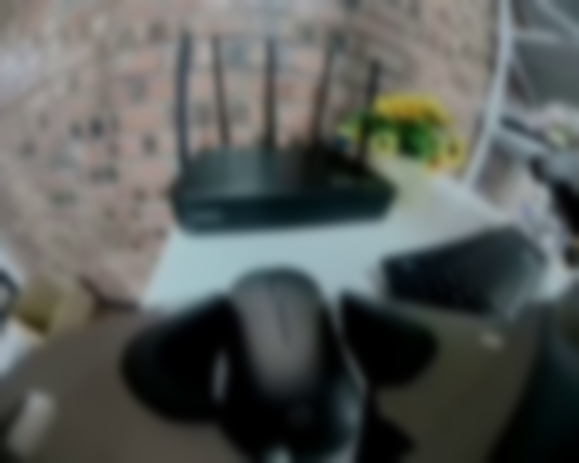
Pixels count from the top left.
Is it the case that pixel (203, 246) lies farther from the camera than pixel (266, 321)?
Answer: Yes
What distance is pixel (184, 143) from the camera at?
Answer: I'd say 183 millimeters.
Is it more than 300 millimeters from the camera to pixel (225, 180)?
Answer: No
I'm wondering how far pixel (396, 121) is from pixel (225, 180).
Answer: It comes to 220 millimeters.
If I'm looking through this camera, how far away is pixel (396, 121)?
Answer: That's 170 millimeters.
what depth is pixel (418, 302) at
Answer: Around 93 millimeters.
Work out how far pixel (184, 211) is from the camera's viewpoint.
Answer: 129 millimeters from the camera.
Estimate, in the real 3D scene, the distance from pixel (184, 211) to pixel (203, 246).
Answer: ~35 millimeters
